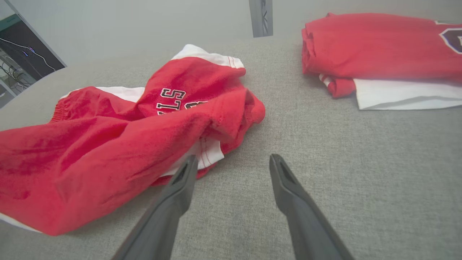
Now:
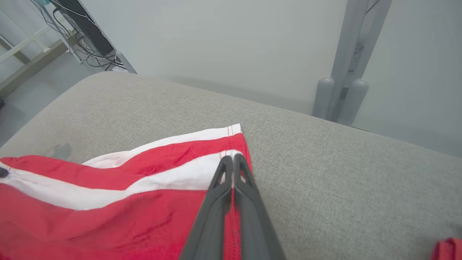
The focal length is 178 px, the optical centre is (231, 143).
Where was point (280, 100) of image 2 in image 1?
hidden
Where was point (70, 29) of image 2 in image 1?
[7, 68]
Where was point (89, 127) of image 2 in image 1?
[70, 84]
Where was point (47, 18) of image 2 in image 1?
out of view
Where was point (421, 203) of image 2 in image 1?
[292, 38]
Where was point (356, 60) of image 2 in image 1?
[262, 26]
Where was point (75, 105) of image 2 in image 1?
[48, 83]
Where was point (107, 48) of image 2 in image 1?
hidden
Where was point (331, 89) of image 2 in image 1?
hidden
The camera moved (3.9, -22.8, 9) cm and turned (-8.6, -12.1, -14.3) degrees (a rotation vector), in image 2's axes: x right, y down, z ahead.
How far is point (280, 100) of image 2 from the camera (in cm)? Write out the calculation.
In image 1: hidden, so can't triangulate
Depth by eye: about 56.6 cm
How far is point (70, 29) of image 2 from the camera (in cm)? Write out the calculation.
In image 1: (7, 68)
Lens distortion: too large to triangulate
Depth by eye: about 119.9 cm
